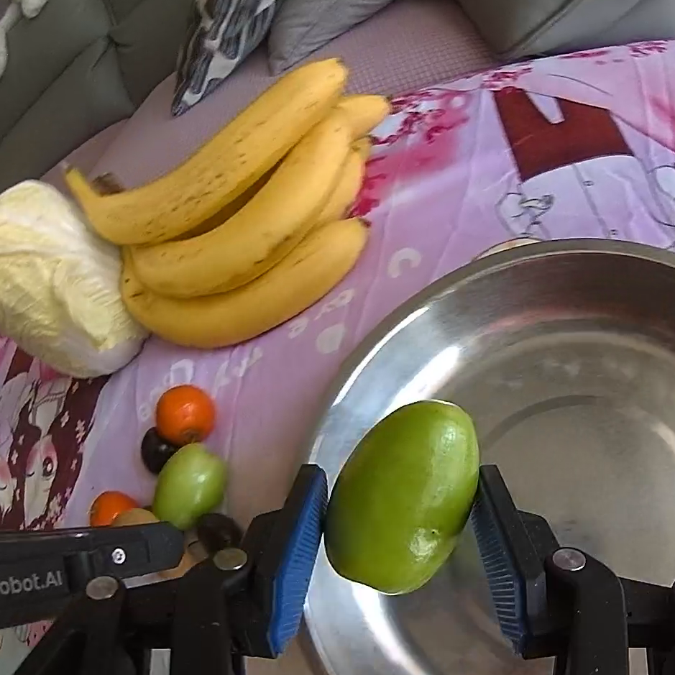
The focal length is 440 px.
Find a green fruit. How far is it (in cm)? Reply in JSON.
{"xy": [407, 483], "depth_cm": 10.1}
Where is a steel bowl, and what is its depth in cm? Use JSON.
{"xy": [643, 405], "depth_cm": 17.3}
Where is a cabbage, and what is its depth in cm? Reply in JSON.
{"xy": [35, 269], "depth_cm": 19.3}
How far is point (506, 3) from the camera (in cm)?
29.5
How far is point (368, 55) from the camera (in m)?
0.388
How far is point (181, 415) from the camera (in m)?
0.231
